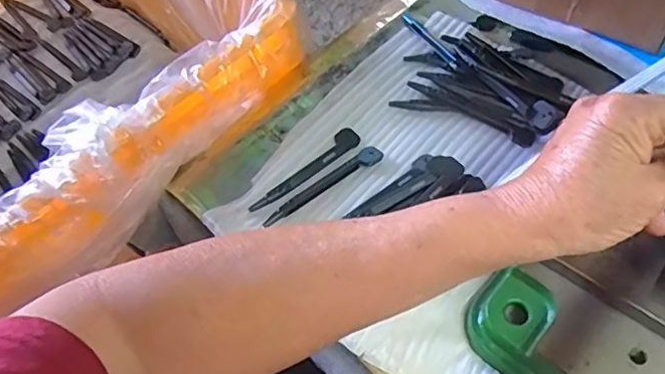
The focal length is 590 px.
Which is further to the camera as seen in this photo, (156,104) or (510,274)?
(156,104)

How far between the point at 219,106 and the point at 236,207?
0.100m

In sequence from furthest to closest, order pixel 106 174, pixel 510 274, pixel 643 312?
pixel 106 174
pixel 510 274
pixel 643 312

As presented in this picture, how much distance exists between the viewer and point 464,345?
1.138ft

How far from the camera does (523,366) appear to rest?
32.4 centimetres

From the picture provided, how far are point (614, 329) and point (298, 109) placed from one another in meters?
0.262

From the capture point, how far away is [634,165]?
0.850 feet

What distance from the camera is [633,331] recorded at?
1.007 feet

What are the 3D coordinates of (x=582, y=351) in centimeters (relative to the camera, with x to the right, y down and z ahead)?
(12.9, 8.5, 30.7)

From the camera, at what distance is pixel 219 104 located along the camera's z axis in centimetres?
45.7

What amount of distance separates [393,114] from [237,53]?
12.6 cm

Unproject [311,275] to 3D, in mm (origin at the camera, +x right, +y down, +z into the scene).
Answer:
(-10, 41, 270)

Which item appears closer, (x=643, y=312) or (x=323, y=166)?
(x=643, y=312)

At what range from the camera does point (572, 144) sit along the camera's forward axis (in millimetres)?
269

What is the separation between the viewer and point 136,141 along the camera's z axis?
1.390 ft

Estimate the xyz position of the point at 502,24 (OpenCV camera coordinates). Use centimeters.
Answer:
(14.0, -13.3, 48.7)

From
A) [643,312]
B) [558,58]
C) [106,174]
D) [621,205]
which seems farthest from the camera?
[558,58]

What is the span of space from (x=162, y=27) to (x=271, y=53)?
311 millimetres

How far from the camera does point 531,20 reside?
18.67 inches

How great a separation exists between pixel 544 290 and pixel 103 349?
23.1cm

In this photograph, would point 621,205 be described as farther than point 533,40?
No

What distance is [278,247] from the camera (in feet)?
0.910
